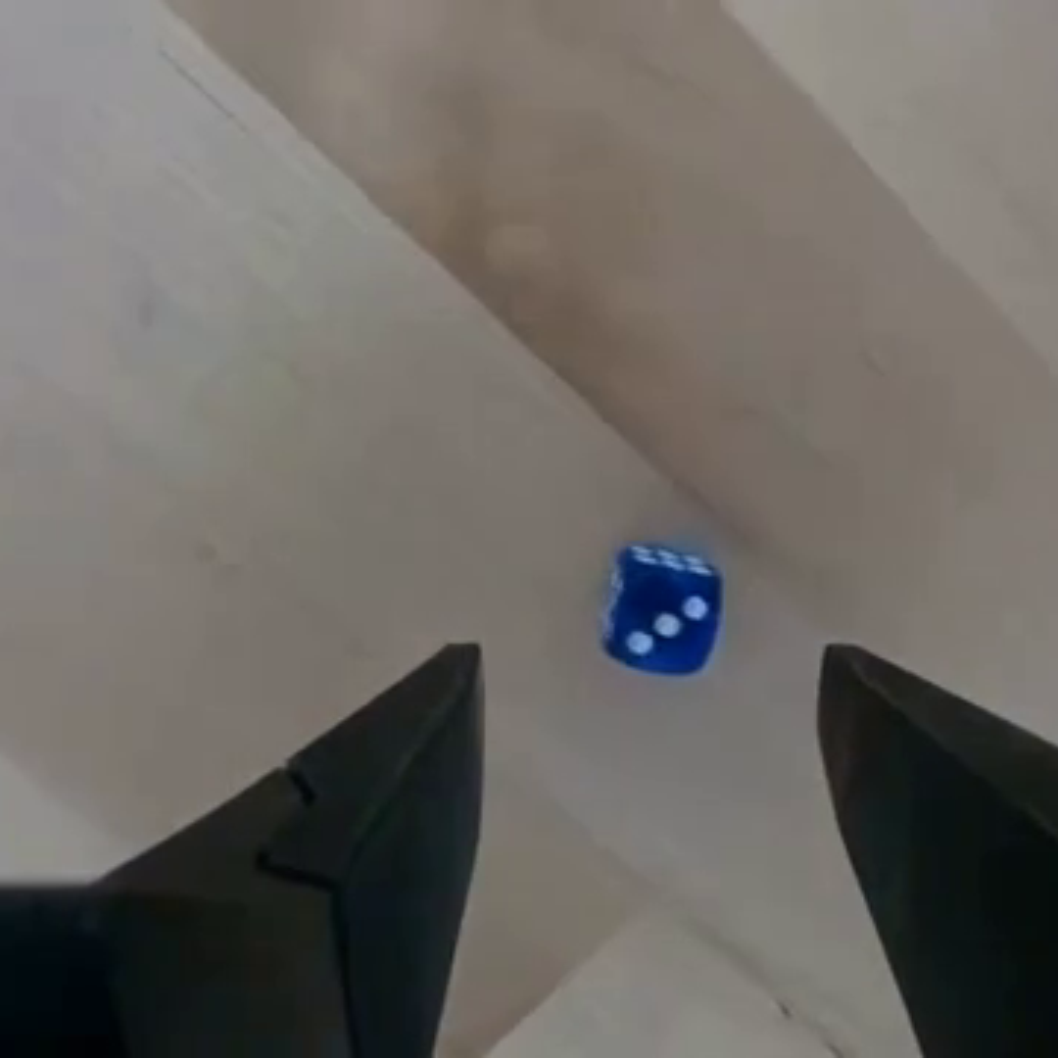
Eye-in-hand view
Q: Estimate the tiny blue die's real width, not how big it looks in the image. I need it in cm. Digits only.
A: 1.6
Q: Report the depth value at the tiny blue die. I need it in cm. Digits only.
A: 12.9
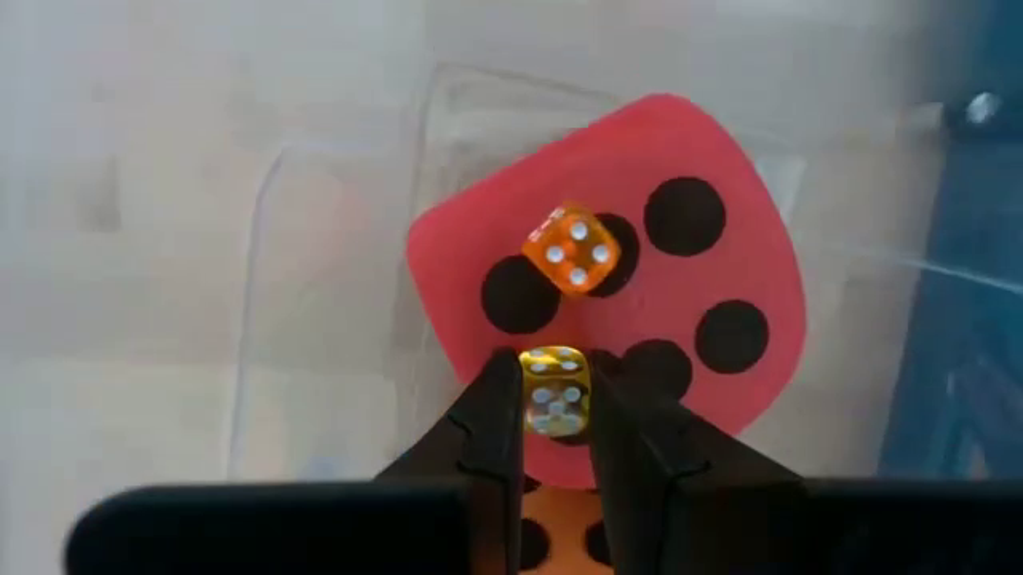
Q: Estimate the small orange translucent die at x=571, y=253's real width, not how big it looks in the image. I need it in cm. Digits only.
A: 1.7
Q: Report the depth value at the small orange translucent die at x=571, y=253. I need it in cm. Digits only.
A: 10.8
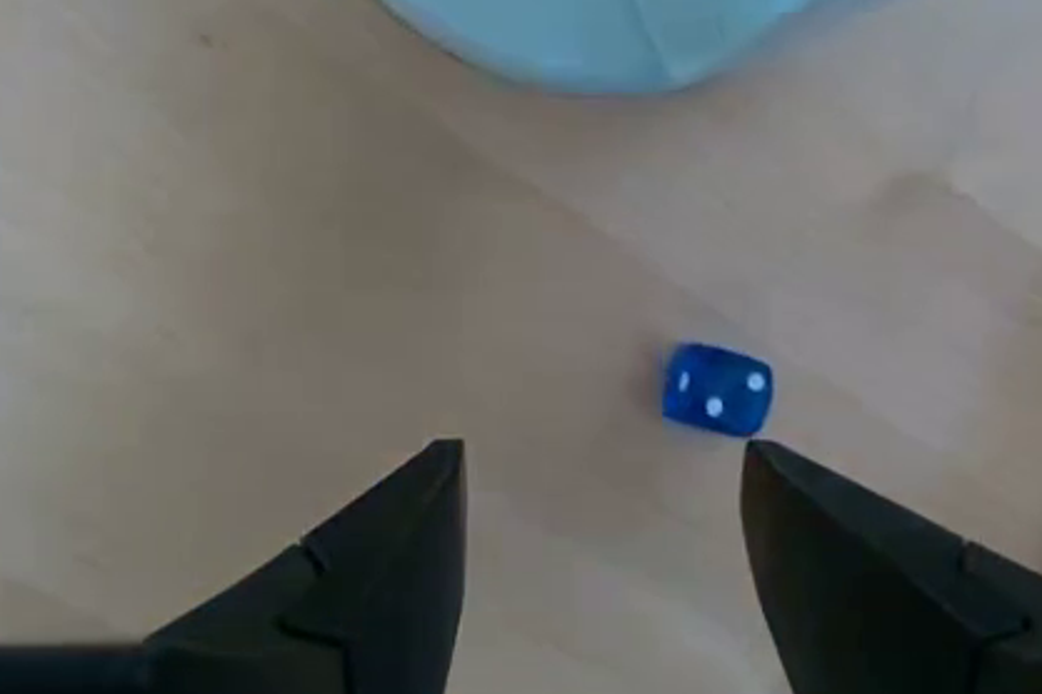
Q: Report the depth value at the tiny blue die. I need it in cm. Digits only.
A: 13.5
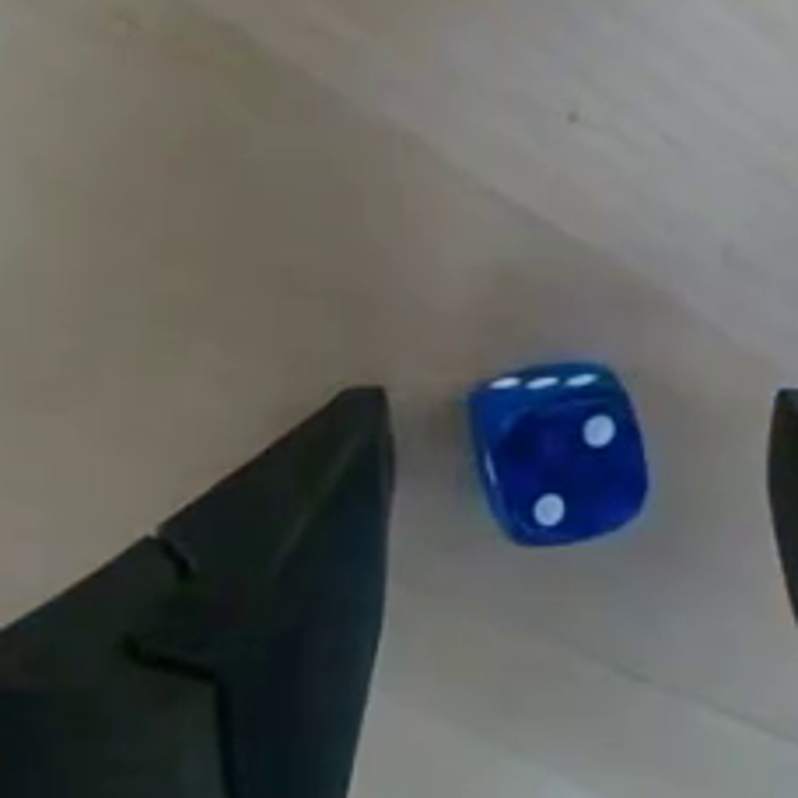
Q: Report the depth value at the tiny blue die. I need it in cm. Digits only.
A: 10.9
